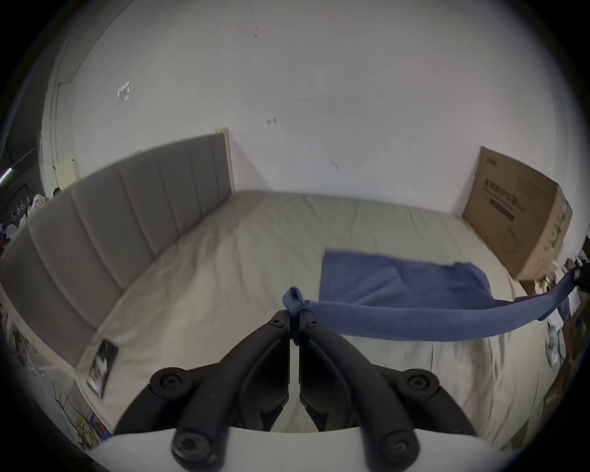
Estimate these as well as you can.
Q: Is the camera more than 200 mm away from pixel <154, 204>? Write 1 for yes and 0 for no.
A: 1
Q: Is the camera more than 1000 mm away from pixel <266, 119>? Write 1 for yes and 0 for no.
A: 0
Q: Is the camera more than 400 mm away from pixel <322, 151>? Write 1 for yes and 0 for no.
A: 1
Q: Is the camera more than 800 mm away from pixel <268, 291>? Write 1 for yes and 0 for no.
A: 0
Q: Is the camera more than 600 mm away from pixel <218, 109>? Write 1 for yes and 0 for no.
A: 1
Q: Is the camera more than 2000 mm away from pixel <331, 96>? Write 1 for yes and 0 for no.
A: 0
